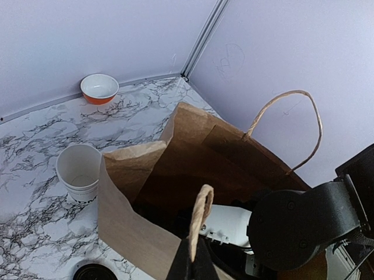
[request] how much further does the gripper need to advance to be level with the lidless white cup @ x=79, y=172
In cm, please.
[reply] roughly 24.1 centimetres
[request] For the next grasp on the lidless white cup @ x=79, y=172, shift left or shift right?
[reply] left
